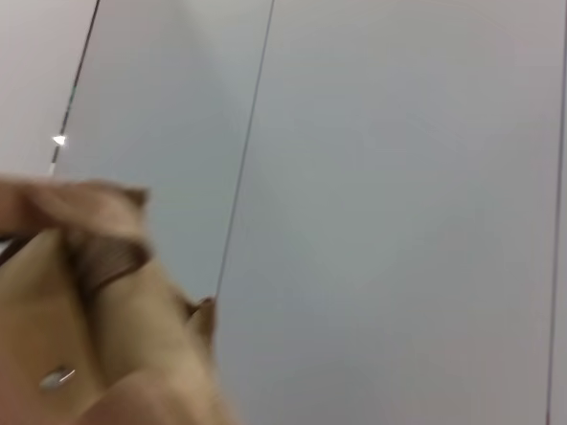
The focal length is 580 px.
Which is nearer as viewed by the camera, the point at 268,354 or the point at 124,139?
the point at 268,354

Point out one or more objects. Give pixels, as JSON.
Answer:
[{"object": "silver snap", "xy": [58, 378]}, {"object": "bag", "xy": [81, 350]}]

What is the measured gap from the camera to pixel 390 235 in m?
0.63

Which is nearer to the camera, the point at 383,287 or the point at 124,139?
the point at 383,287

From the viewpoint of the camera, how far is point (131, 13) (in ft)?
3.30

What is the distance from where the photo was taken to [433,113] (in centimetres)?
64.3

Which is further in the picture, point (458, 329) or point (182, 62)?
point (182, 62)

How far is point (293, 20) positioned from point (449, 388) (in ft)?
1.68

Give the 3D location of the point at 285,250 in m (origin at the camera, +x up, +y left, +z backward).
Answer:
(-0.045, -0.003, -0.694)

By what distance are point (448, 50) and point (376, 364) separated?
0.35 m

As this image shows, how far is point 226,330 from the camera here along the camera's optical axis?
0.70 meters

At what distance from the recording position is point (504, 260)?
56.1 centimetres

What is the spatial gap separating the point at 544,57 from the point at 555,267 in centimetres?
21.8

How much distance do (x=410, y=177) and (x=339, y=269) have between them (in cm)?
12.8

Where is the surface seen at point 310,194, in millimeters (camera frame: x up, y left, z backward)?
(21, -33, -698)

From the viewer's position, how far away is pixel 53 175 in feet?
3.24

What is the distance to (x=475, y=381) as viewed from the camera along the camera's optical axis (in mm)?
542

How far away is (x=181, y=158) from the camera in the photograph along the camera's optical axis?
83.8 centimetres
